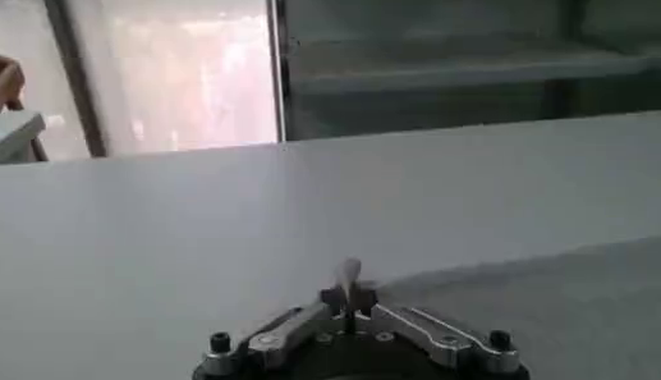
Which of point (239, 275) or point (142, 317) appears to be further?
point (239, 275)

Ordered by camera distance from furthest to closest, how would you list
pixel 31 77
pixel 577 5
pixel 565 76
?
pixel 31 77 → pixel 577 5 → pixel 565 76

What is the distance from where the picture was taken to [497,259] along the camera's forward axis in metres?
0.27

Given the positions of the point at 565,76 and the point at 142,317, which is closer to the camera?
the point at 142,317

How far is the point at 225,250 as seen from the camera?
0.28m

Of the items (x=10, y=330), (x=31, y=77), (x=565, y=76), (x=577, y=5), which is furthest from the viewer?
(x=31, y=77)

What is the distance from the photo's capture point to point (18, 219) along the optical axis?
32.7 centimetres

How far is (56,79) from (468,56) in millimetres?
1404

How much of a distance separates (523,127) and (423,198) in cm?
21.7

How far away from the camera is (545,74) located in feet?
3.42

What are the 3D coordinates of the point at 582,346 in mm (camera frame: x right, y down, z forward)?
(124, 77, 208)

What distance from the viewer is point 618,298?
0.775 ft

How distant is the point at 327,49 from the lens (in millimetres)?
1241

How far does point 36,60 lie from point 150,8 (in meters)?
0.46

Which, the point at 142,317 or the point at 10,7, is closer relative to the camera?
the point at 142,317

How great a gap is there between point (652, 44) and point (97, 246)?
1333 millimetres

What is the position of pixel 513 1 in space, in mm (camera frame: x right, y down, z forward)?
(577, -594, 1341)

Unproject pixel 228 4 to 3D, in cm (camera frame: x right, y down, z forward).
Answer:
(-34.7, -62.7, 141.7)

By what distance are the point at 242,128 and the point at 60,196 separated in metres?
1.28

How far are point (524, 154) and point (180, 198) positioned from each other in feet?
1.06

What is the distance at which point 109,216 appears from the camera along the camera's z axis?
32.8 cm

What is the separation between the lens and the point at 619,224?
0.992 feet

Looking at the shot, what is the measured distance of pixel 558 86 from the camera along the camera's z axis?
56.08 inches
